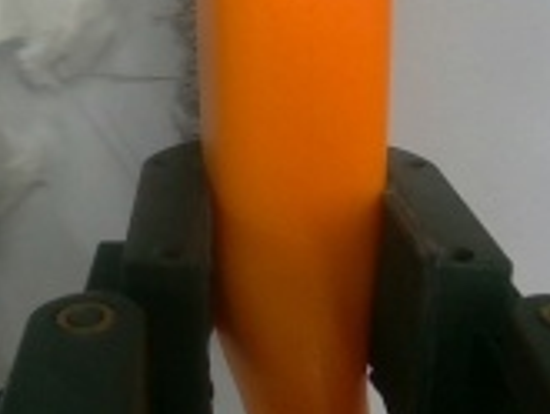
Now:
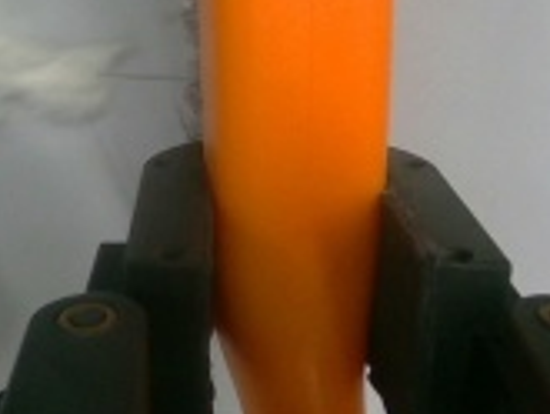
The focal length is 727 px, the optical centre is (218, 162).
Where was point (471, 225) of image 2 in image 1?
on the gripper
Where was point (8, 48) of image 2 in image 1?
out of view
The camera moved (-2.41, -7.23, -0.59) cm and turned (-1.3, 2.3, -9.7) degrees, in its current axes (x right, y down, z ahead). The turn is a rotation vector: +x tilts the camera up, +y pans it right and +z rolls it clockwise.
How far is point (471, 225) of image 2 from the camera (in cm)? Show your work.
Match in image 1: it moves with the camera, so can't triangulate
Estimated depth ≈ 8.2 cm
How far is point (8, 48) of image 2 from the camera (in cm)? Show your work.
Match in image 1: out of view, so can't triangulate
Estimated depth ≈ 17.0 cm
